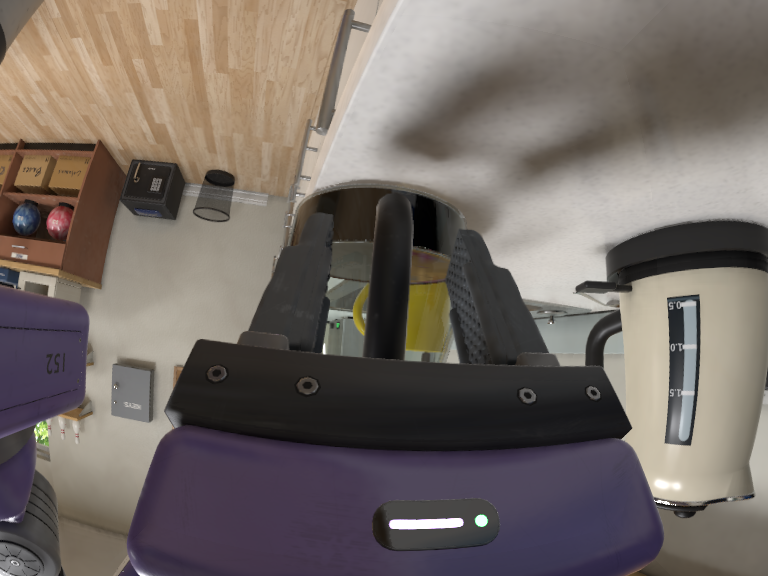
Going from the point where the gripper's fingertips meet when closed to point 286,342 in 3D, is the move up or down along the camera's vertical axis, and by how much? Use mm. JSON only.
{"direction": "down", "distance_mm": 30}

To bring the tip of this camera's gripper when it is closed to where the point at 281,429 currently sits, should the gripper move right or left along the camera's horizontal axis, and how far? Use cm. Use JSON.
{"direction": "left", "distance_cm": 2.1}

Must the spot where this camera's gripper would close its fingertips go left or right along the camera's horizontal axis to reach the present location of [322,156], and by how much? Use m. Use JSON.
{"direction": "left", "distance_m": 0.040}

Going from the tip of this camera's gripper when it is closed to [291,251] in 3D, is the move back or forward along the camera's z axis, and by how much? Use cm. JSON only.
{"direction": "back", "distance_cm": 3.9}

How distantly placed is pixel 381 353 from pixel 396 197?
68 millimetres

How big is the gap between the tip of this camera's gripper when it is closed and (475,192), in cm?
7.9

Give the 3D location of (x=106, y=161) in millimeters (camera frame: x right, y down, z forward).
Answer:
(-1802, -822, 1653)

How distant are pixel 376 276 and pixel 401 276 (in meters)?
0.010

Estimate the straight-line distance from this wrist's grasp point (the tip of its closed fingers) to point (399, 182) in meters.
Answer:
0.061

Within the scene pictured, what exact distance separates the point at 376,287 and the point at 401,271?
1.2 centimetres

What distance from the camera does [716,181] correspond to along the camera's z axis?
0.124m

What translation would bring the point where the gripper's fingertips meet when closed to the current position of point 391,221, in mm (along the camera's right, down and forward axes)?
(-1, -10, -11)

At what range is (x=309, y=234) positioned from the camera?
0.410 ft

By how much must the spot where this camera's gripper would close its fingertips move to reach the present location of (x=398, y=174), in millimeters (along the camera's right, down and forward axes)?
(4, -45, 33)

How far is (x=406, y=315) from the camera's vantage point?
0.140m

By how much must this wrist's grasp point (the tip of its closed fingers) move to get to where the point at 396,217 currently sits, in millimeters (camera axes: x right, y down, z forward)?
(1, -12, -11)

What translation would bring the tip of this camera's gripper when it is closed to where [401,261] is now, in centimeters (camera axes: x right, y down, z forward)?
(0.3, 0.7, -1.3)

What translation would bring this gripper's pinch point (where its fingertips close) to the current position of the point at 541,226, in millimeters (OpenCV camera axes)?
(113, -28, 85)

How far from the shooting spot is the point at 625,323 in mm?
251

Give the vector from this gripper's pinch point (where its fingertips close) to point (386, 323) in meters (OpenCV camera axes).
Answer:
(-0.003, 0.031, -0.017)
